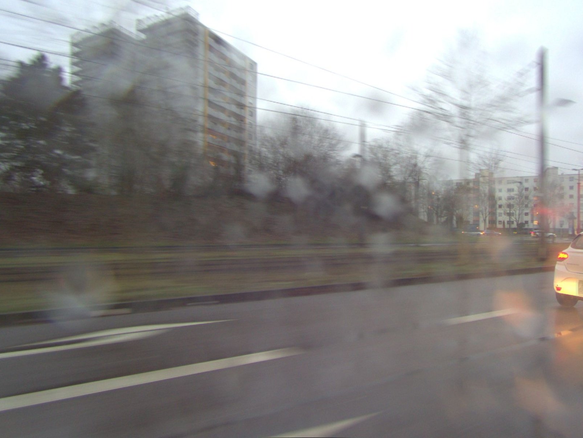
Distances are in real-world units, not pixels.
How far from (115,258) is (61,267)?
8.27 ft

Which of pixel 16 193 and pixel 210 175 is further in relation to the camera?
pixel 210 175

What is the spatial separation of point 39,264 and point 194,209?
2411cm

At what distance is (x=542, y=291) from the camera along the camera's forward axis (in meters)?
5.99

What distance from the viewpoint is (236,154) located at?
3672 cm

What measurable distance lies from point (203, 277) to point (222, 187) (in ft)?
111

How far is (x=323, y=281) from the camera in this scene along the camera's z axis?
7.96 meters

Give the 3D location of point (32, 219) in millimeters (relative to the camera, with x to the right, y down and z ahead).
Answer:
(-18093, 8, 26191)

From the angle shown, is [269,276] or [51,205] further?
[51,205]

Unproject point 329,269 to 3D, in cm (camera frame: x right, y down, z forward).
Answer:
(104, 129, 963)

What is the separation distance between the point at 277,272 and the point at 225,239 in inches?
788

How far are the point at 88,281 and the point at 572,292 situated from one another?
874 centimetres

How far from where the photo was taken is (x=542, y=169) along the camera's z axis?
1391 centimetres

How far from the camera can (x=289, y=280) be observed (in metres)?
7.83

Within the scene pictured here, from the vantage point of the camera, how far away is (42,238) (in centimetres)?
2390

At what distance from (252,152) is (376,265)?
2360 cm

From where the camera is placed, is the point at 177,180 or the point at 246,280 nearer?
the point at 246,280

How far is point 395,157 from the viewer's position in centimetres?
2765

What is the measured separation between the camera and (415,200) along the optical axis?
88.3 ft

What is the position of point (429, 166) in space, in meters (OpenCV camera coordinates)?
(10.97, -3.97, 28.08)

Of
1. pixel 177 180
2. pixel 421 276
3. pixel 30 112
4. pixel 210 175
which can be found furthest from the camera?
pixel 210 175

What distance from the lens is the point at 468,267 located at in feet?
34.6

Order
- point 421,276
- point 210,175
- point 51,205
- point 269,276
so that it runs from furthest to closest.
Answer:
point 210,175 > point 51,205 > point 421,276 > point 269,276
